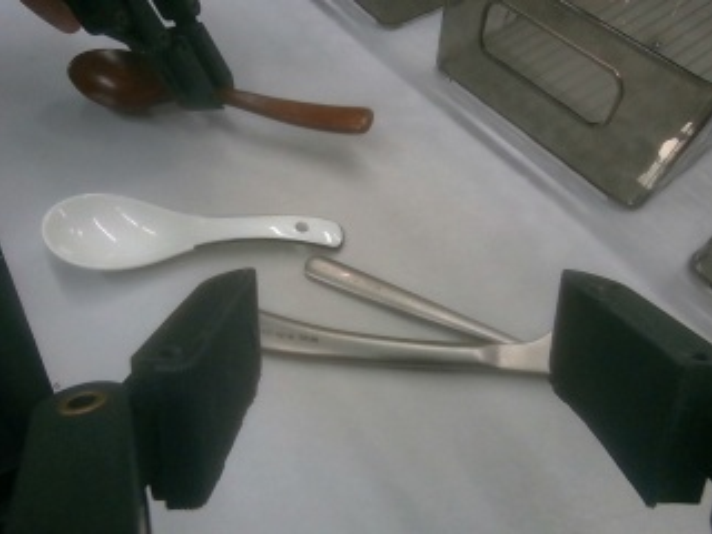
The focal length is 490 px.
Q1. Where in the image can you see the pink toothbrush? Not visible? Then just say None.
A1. None

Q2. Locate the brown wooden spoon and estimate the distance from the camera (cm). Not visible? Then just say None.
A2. 297,110, 25.6 cm

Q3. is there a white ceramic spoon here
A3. Yes.

